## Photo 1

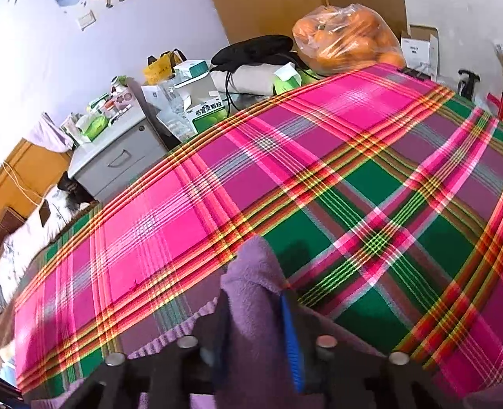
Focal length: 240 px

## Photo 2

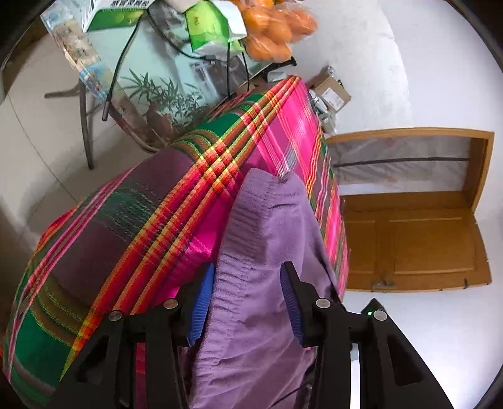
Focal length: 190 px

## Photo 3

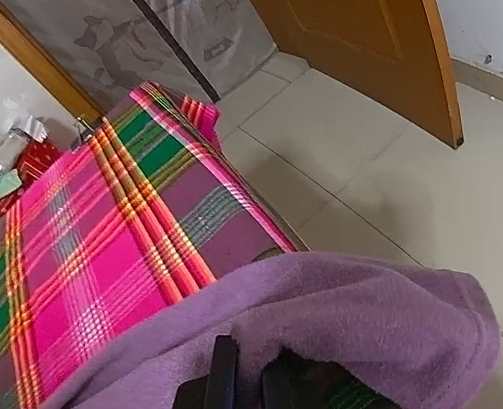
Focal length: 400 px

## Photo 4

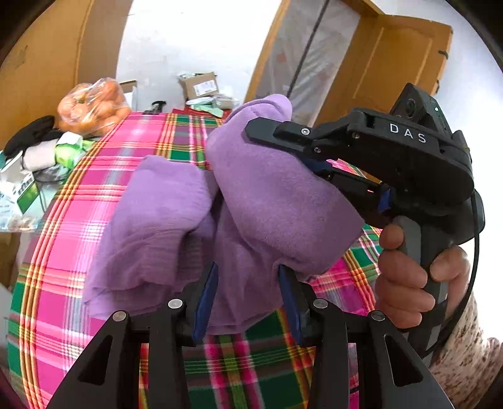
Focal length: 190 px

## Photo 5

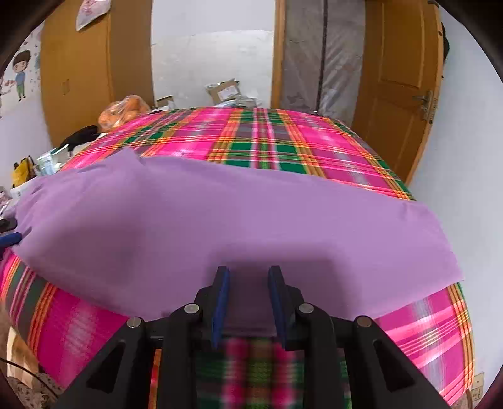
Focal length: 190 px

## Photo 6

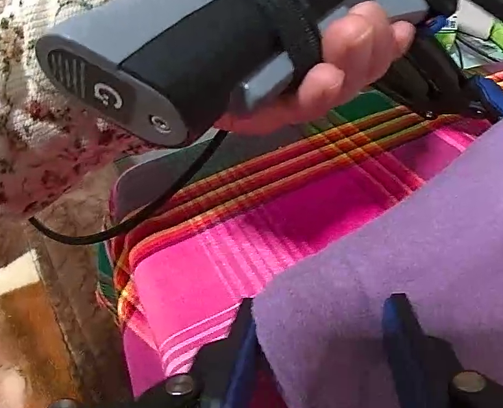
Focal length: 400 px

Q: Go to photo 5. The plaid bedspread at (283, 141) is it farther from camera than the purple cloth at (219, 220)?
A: yes
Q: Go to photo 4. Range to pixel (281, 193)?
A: 11.2 centimeters
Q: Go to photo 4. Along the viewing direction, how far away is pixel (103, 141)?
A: 28.9 centimeters
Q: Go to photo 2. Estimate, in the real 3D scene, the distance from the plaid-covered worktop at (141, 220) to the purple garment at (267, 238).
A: 9.2 centimeters
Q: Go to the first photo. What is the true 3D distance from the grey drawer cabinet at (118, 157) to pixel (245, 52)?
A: 64.4 centimeters
